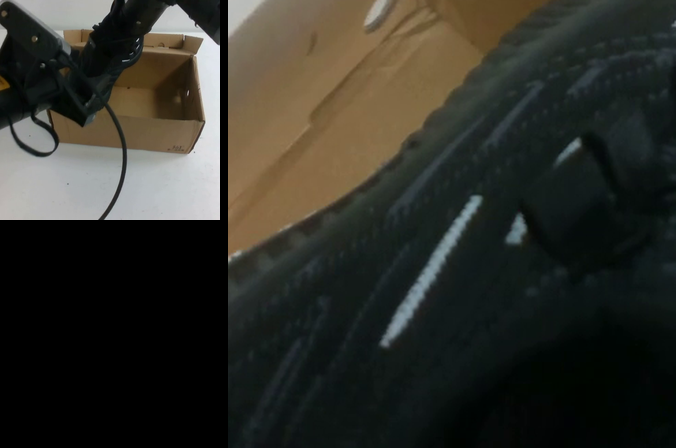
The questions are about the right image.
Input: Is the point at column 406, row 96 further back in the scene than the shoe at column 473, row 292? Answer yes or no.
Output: Yes.
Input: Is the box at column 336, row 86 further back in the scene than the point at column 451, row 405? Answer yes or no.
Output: Yes.
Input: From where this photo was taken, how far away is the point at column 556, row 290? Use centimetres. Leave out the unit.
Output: 10.3
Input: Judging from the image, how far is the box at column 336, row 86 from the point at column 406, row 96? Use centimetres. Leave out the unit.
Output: 3.4
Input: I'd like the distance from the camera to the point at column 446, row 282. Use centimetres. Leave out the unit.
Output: 9.9
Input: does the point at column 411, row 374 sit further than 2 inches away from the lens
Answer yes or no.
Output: Yes.
